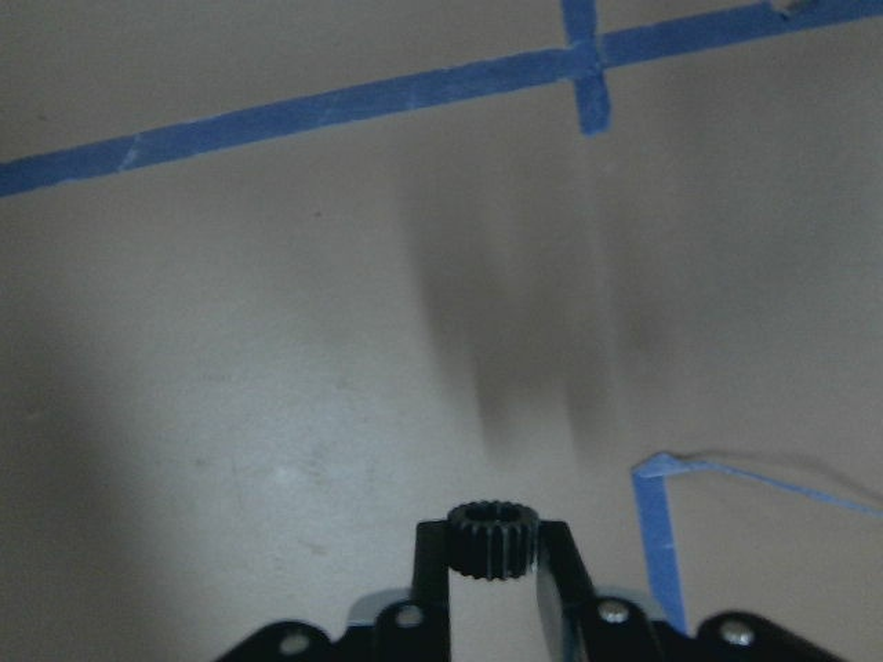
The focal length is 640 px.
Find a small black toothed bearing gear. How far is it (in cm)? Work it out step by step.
Location: (491, 534)
Edges: (449, 539), (537, 539)
Size in the image = 537 − 449 = 88 px
Actual size ≈ 2.1 cm
Depth = focal length × actual size / size in the image = 640 × 2.1 / 88 = 15.3 cm
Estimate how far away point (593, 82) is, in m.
0.189
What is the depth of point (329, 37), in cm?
18.9
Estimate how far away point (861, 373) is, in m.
0.198
